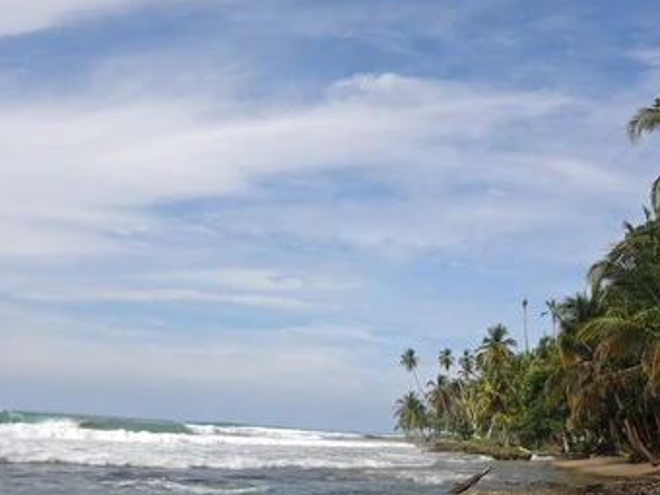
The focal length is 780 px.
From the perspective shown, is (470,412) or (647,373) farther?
(470,412)

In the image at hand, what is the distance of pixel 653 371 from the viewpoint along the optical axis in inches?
792

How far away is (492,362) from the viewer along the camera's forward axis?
62.7 meters

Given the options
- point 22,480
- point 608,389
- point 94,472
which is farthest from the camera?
point 608,389

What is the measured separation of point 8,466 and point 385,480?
40.2 feet

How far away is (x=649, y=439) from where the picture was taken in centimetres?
3648

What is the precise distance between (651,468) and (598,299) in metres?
8.79

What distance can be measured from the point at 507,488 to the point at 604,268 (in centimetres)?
1054

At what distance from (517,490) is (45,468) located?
14833 millimetres

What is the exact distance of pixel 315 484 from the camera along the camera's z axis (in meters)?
24.7

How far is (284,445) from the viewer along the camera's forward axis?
58.4 meters

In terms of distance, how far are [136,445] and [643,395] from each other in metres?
29.5

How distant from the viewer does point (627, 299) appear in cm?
2693

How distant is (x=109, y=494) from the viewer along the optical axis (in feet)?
63.0

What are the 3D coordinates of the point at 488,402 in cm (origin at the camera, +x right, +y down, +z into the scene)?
(1242, 1211, 6042)

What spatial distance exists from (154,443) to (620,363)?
100 feet

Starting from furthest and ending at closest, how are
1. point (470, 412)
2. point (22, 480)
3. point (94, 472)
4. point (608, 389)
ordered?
point (470, 412), point (608, 389), point (94, 472), point (22, 480)

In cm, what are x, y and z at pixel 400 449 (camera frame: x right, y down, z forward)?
(610, 1703, 6622)

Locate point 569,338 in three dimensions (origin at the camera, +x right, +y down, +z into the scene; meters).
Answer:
(11.85, 4.50, 37.68)

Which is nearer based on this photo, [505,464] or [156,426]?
[505,464]

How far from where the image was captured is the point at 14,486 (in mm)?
19881

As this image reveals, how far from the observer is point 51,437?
4755cm

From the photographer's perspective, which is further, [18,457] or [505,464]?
[505,464]
